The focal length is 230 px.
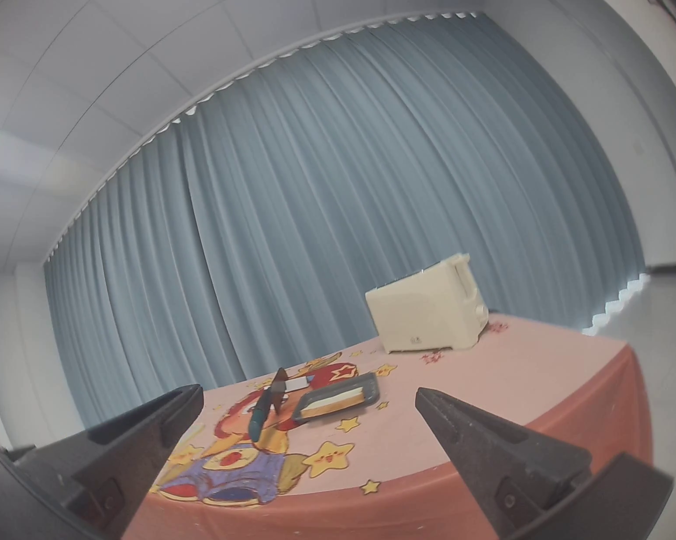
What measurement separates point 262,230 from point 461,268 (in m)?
1.135

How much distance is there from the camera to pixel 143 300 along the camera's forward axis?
1.355 meters

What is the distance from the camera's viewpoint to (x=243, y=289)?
127.8 cm

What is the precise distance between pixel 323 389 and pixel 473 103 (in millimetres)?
1906

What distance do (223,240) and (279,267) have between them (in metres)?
0.428

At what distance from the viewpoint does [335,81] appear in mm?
1340

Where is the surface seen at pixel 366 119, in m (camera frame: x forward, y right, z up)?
(1.300, 0.197, 0.957)

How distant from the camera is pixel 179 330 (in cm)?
130.6

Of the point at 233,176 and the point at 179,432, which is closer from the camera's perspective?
the point at 179,432

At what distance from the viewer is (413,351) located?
0.475 meters

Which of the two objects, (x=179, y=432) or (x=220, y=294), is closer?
(x=179, y=432)

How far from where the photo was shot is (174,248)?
133.9 cm

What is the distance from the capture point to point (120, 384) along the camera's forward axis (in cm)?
135.2

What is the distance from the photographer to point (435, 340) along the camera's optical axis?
16.88 inches

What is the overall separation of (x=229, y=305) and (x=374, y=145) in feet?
4.324

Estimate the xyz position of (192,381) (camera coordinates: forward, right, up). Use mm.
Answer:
(1281, -1004, -784)

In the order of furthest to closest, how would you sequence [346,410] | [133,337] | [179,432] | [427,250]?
[133,337], [427,250], [346,410], [179,432]

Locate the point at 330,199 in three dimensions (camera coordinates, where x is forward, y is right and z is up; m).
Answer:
(1.279, -0.037, 0.404)

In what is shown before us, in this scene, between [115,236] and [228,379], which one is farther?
[115,236]

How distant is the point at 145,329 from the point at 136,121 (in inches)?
69.01

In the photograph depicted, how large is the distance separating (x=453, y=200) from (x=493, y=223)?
0.275 meters

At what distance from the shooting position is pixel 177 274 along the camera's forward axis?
1.317 metres

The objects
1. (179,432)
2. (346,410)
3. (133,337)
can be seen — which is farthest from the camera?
(133,337)
